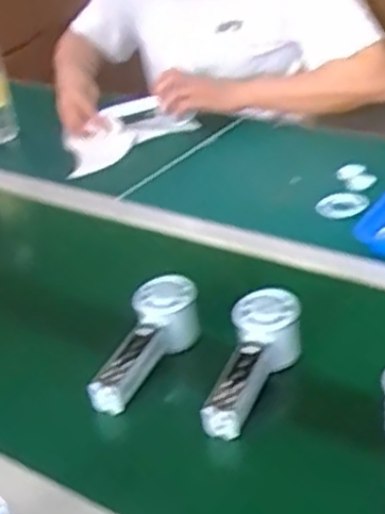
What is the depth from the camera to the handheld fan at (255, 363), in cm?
71.8
